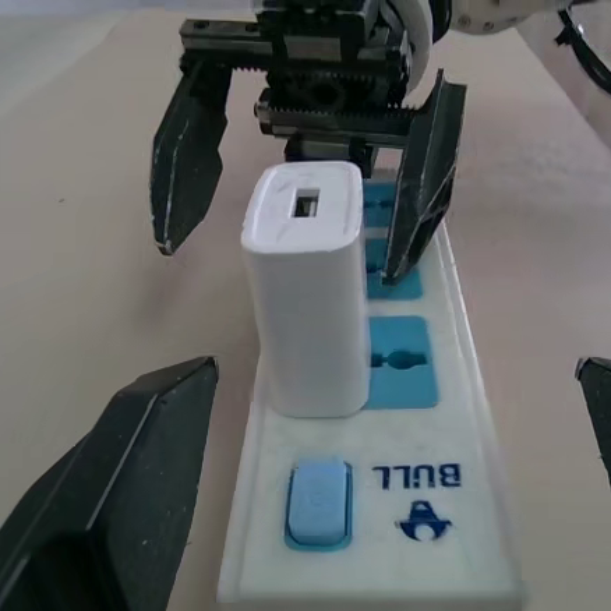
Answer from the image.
Query: what depth is the blue switch at
A rough figure will do.
Result: 12 cm
Query: In the real world which is larger: the white charger or the blue switch?
Result: The white charger
Query: Distance of the white charger from the lens? A rough figure will do.
Result: 11 cm
